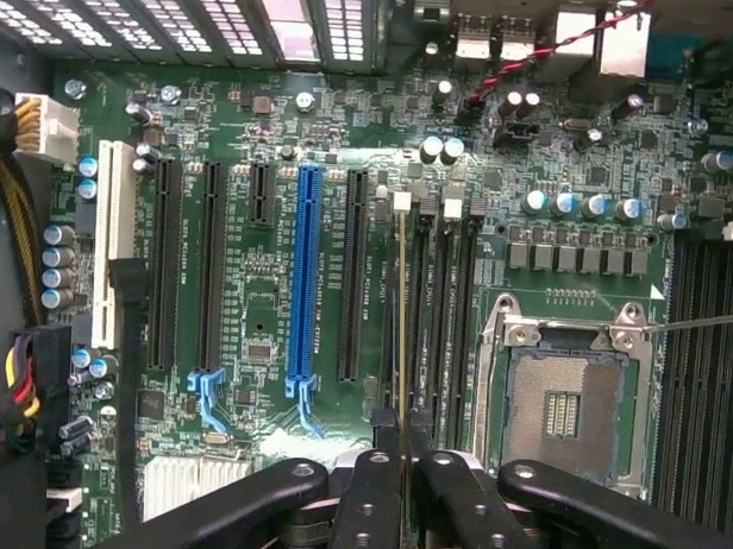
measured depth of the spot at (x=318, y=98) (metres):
0.20
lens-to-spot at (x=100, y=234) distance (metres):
0.19
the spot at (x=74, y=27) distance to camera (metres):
0.18
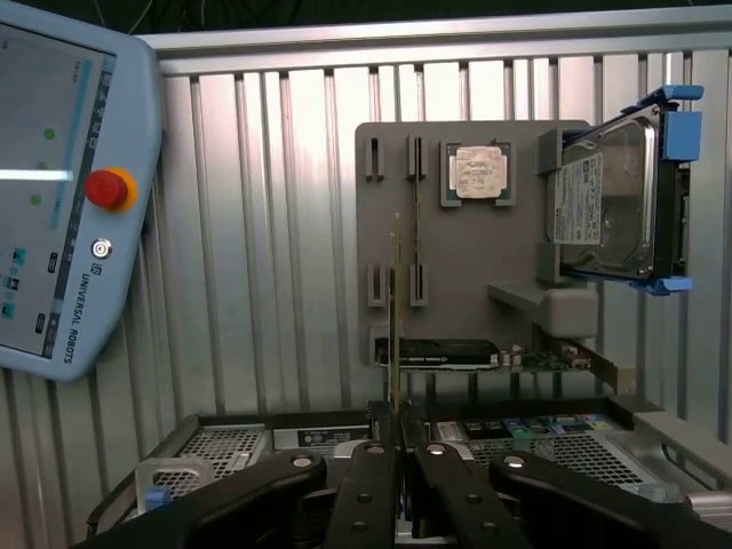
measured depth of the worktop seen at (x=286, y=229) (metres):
0.41
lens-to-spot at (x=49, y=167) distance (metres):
0.37
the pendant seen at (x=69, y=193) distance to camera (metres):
0.37
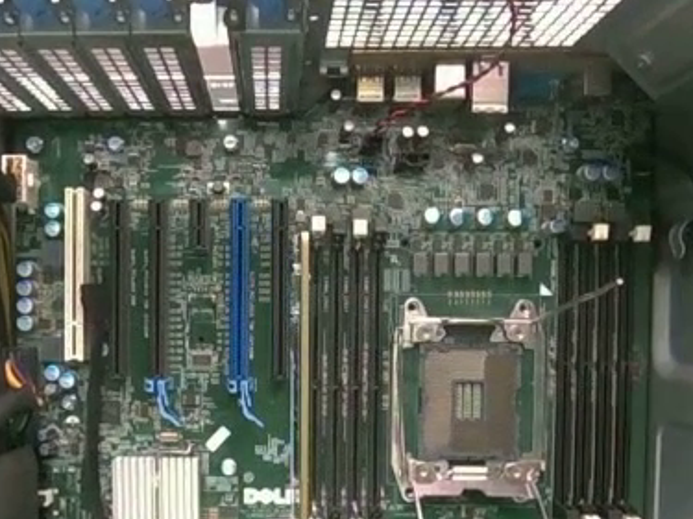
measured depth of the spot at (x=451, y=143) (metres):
0.38
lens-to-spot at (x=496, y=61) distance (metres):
0.36
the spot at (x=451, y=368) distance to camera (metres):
0.37
